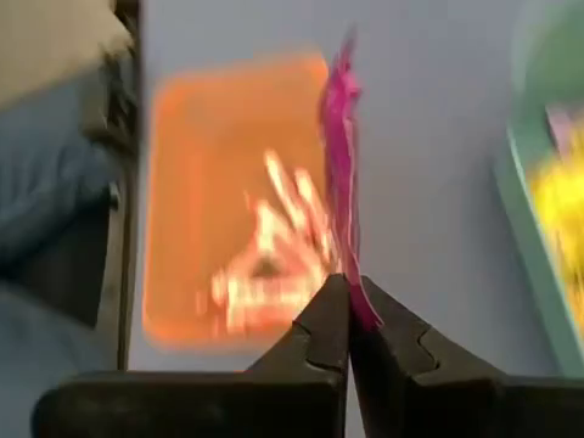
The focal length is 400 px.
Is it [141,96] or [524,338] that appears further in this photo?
[141,96]

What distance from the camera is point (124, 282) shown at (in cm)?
32.7

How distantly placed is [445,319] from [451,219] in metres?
0.072

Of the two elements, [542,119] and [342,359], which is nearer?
[342,359]

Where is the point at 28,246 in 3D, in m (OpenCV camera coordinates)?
(-0.389, 0.041, 0.601)

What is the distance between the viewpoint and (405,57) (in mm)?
323

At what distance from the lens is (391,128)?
0.310 metres

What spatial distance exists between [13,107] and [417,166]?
1.807ft

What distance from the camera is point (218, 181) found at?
32.8 cm

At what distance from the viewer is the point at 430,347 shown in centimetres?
6.4

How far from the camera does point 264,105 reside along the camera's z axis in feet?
1.023

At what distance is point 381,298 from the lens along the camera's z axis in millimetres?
87

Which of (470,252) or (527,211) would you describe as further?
(470,252)

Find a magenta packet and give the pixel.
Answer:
[341, 183]

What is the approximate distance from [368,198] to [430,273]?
0.235 feet

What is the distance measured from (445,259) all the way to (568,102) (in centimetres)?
13.9

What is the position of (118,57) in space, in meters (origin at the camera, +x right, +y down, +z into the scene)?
(-0.159, -0.148, 0.369)

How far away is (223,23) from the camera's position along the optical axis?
374mm
